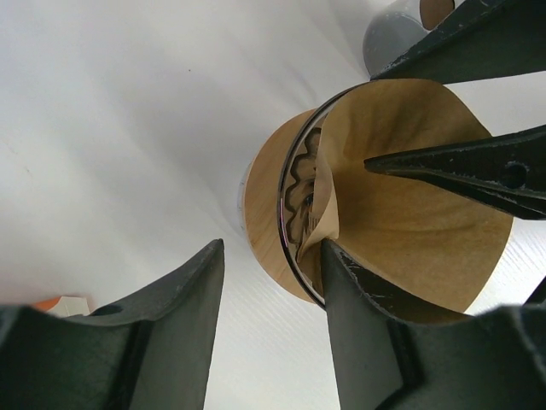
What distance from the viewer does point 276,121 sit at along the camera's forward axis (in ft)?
0.986

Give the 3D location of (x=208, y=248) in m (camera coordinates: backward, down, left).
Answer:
(-0.133, 0.016, 0.027)

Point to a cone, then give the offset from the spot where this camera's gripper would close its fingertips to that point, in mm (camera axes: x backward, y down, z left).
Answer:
[409,231], offset (-21, -6, -71)

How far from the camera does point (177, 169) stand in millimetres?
280

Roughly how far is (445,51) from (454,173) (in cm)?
5.3

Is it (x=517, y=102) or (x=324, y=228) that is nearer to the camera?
(x=324, y=228)

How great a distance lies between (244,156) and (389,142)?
0.519ft

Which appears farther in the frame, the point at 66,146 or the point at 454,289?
the point at 66,146

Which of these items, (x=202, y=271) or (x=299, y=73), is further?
(x=299, y=73)

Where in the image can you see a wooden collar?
(264, 196)

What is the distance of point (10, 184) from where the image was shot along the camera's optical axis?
25.0cm

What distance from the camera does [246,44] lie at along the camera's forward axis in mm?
294

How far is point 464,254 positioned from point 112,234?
0.814ft

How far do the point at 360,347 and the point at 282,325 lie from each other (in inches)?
9.05

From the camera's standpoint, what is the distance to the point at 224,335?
0.289 meters

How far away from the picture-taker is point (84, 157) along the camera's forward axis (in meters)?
0.263

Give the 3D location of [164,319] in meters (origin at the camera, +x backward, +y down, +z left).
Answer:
(-0.072, 0.024, 0.024)

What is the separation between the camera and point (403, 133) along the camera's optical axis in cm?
15.4

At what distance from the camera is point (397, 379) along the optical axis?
0.205ft
